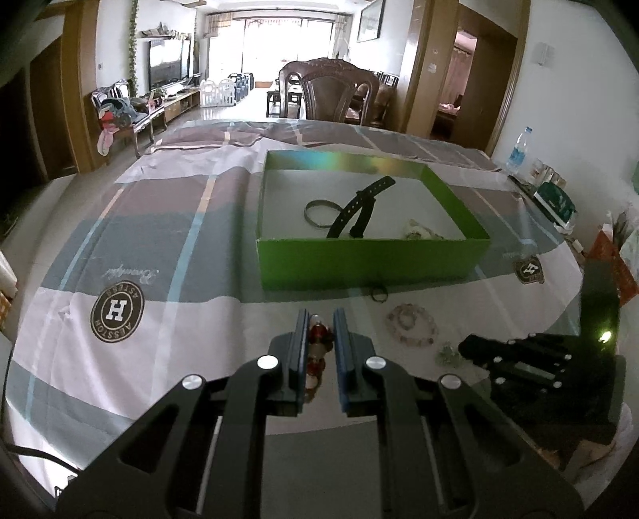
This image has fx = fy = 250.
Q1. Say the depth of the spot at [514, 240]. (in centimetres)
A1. About 39.9 centimetres from the camera.

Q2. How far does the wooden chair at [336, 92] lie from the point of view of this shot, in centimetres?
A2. The camera is 92.8 centimetres from the wooden chair at [336, 92].

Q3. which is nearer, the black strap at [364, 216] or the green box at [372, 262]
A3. The green box is the nearer one.

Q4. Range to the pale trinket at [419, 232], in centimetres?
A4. Roughly 29.4 centimetres.

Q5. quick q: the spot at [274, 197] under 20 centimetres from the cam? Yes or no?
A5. No

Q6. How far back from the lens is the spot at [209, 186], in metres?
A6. Roughly 0.387 metres from the viewpoint.

